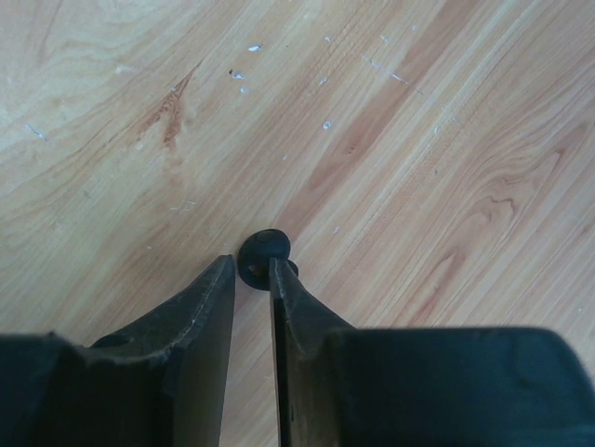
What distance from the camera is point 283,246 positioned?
6.27 inches

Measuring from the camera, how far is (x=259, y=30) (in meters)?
0.13

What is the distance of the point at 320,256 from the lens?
0.17 m

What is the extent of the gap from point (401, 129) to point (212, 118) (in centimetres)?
8.3

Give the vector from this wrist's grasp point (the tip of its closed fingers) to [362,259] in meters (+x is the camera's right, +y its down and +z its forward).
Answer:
(0.047, -0.001, 0.038)

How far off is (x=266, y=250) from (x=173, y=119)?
59 mm

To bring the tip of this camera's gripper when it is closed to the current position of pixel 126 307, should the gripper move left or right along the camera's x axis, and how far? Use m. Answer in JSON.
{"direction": "left", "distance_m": 0.045}

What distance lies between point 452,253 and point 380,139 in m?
0.08

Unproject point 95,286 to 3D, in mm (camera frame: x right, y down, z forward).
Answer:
(-71, 22, 134)

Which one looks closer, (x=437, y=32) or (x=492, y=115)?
(x=437, y=32)

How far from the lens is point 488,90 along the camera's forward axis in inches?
7.50

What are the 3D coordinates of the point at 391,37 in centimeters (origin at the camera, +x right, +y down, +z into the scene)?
(3.7, -7.3, 15.8)

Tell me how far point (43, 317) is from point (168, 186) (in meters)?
0.06

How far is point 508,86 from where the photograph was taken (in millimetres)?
196

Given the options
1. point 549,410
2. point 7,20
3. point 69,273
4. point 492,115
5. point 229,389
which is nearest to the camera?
point 549,410

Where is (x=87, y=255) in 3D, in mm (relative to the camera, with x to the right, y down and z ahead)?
(-71, 11, 130)

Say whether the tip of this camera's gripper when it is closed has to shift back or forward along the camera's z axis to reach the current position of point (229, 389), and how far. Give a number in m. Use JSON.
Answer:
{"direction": "forward", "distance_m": 0.027}

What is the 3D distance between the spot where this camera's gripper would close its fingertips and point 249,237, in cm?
1.4

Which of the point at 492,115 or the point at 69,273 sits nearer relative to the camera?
the point at 69,273

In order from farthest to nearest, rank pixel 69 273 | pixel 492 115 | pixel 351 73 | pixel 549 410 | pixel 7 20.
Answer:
pixel 492 115 → pixel 351 73 → pixel 69 273 → pixel 7 20 → pixel 549 410

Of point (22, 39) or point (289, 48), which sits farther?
point (289, 48)

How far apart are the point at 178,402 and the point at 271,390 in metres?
0.13

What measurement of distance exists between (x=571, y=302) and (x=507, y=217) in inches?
4.40

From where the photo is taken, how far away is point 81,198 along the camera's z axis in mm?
123

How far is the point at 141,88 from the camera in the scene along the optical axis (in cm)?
12.2

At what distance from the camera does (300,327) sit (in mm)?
84

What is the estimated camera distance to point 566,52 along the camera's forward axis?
20.7 cm
